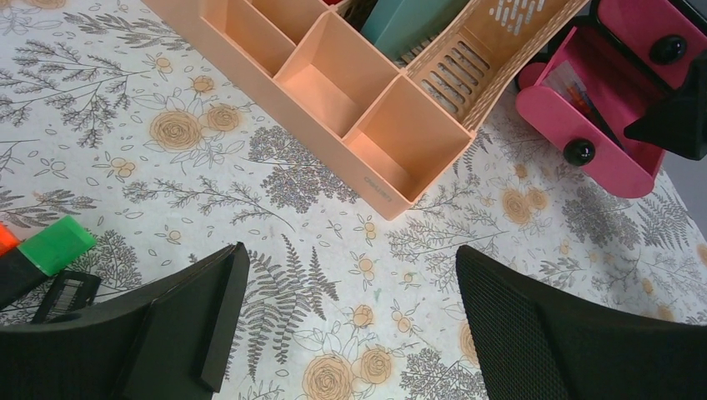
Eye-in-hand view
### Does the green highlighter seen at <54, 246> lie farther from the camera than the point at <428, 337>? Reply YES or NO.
NO.

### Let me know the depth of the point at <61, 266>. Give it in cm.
22.5 cm.

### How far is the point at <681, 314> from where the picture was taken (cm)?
45.8 cm.

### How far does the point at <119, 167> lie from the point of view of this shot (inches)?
10.7 in.

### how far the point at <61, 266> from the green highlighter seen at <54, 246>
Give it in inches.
0.5 in.

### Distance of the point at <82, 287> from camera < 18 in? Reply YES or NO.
YES.

